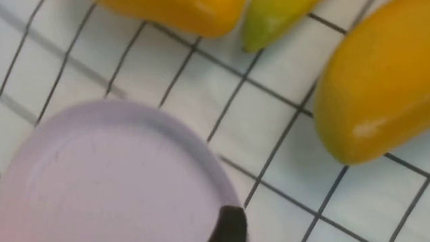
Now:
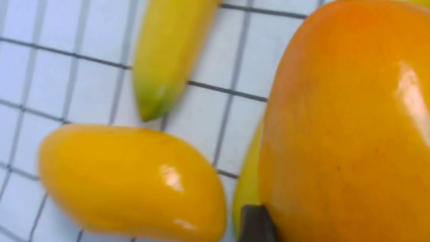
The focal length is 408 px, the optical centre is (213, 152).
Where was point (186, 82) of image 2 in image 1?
out of view
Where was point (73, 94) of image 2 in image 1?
out of view
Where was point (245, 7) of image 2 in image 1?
out of view
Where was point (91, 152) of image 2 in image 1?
out of view
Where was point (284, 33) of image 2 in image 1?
out of view
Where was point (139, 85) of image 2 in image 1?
out of view
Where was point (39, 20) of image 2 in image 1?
out of view
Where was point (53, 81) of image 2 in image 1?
out of view
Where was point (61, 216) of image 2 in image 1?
[63, 6]
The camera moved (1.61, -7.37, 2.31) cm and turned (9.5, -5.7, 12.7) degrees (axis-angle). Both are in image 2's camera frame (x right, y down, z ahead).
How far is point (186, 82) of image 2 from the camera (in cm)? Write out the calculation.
Same point in image 1: out of view, so can't triangulate
Depth by eye ≈ 23.1 cm
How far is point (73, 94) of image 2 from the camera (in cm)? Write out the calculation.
Same point in image 1: out of view, so can't triangulate
Depth by eye ≈ 27.9 cm
